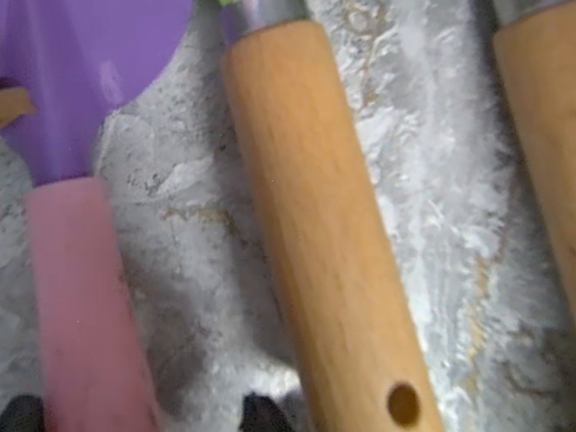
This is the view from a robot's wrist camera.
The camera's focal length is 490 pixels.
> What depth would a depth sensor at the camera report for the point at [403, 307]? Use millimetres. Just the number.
99
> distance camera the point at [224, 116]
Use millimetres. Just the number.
110
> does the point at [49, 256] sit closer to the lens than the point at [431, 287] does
yes
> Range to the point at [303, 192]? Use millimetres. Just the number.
93
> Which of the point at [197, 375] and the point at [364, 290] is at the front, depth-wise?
point at [364, 290]
